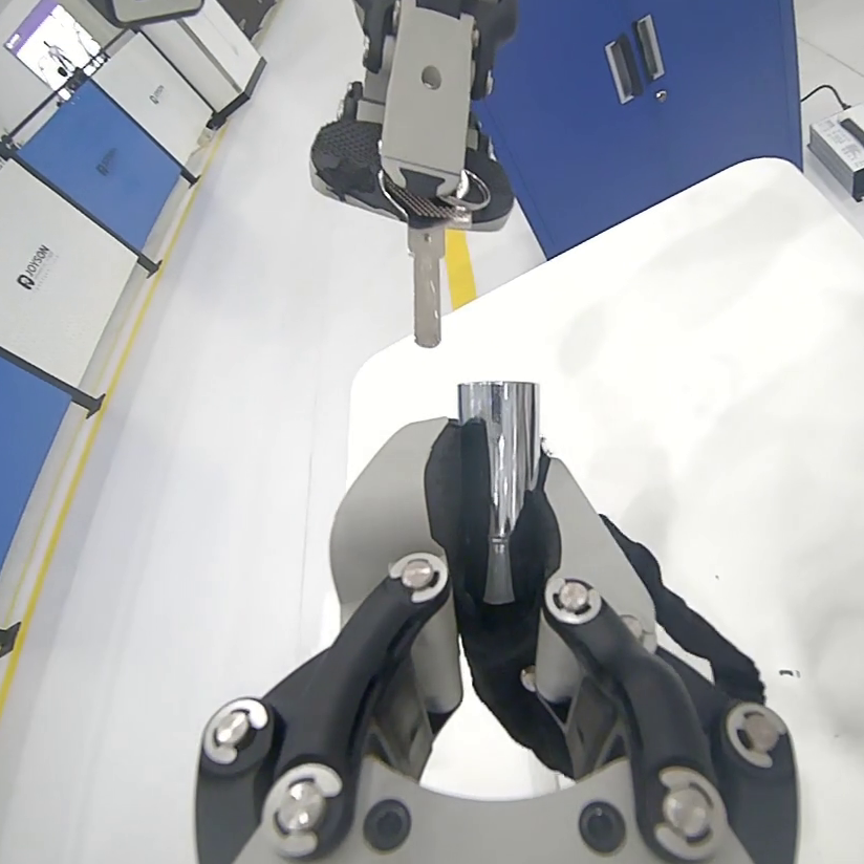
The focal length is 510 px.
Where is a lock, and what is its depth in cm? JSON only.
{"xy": [501, 477], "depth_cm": 11.6}
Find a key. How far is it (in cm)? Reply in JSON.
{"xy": [426, 288], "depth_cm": 13.5}
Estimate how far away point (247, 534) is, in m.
1.66
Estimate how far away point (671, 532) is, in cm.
40.7
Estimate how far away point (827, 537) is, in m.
0.35
